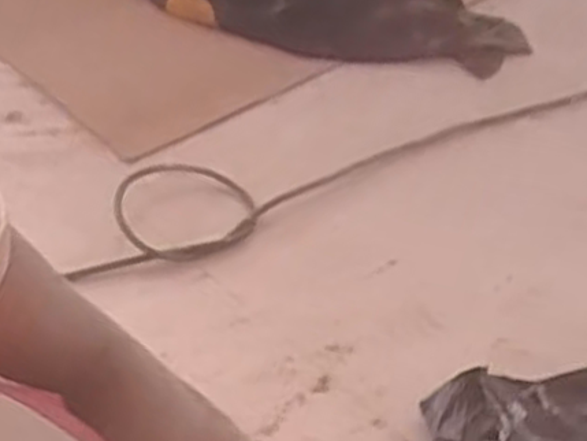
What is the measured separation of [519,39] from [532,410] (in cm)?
56.9

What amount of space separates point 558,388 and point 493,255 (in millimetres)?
183

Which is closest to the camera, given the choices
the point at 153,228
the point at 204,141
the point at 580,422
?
the point at 580,422

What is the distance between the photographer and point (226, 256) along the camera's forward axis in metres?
0.939

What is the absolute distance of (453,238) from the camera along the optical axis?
981 millimetres

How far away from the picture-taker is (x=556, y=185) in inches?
41.26

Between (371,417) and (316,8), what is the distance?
58.4 cm

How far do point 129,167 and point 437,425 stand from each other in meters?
0.454

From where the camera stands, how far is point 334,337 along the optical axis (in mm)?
854

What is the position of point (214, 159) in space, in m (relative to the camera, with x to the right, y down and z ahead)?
(-0.084, -0.063, 1.007)

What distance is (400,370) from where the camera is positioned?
0.815 m

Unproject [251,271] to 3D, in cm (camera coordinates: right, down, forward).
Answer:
(-4.2, 5.1, 93.4)

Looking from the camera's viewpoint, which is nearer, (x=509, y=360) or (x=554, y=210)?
(x=509, y=360)

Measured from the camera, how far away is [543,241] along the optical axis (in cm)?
99.1

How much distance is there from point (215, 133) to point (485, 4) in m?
0.416

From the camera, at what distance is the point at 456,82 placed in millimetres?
1180

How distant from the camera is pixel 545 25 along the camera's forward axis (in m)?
1.217

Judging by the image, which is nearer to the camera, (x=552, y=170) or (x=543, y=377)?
(x=543, y=377)

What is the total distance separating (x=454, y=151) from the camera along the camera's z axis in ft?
3.450

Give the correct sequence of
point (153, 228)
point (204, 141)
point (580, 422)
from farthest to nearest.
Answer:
point (204, 141), point (153, 228), point (580, 422)

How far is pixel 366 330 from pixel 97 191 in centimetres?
30.3

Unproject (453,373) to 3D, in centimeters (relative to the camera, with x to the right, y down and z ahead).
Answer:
(13.3, 12.7, 79.4)
